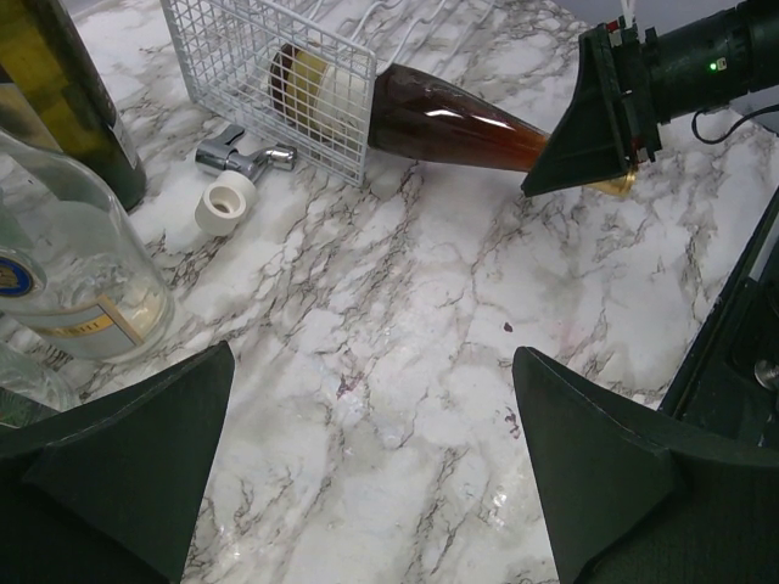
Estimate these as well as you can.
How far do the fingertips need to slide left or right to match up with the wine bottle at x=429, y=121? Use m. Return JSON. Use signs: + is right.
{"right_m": 0.037}
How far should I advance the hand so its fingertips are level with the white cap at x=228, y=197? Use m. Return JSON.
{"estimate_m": 0.232}
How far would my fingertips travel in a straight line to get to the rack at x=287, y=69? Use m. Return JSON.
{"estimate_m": 0.330}
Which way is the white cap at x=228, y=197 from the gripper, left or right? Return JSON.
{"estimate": "left"}
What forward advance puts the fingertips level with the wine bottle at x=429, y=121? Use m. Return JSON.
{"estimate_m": 0.287}
